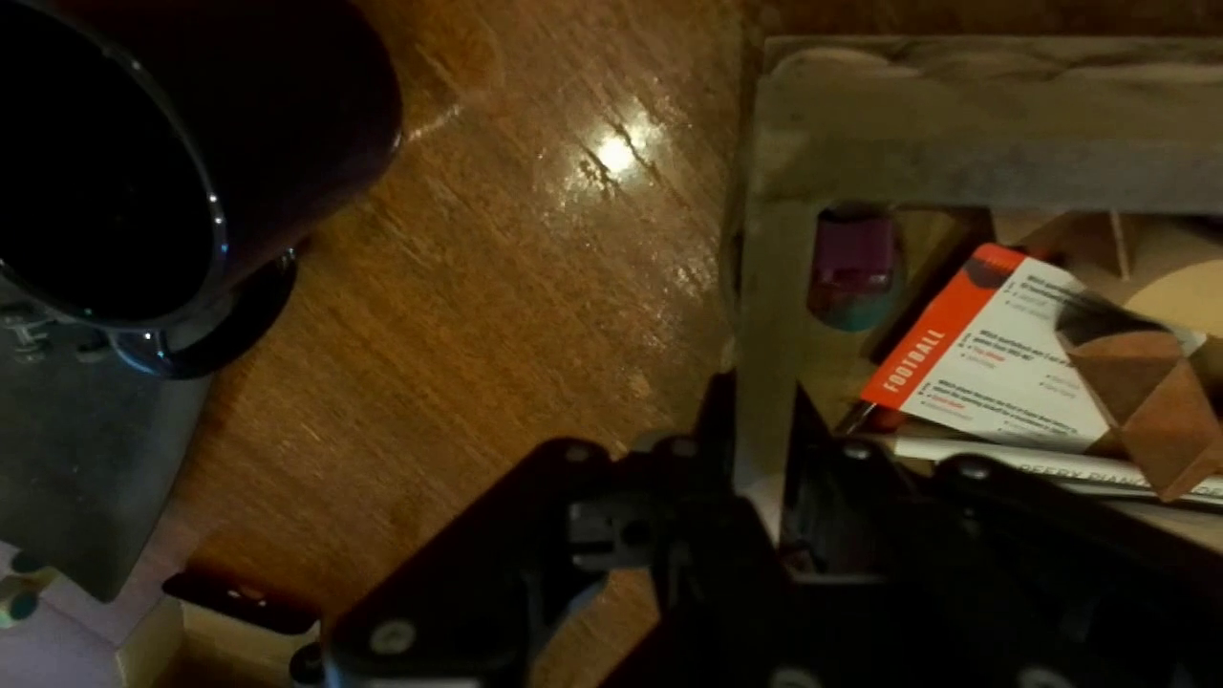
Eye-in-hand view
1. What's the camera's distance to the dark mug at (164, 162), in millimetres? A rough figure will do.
Approx. 233 millimeters
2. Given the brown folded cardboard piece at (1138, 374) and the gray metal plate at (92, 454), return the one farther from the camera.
The gray metal plate
